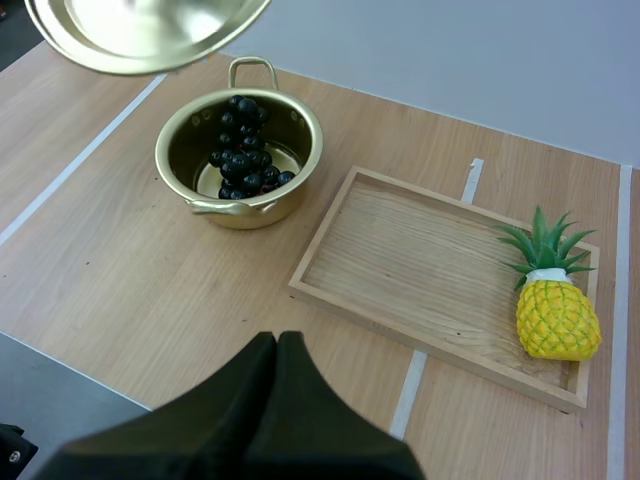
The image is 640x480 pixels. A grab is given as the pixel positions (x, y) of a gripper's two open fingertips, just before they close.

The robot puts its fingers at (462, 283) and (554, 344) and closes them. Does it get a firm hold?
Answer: No

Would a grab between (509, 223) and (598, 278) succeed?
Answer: Yes

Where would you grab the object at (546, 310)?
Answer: [[498, 283], [597, 279]]

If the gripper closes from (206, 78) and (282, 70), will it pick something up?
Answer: No

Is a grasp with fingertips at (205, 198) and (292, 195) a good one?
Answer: No

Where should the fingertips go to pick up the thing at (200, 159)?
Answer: [[214, 163], [276, 159]]

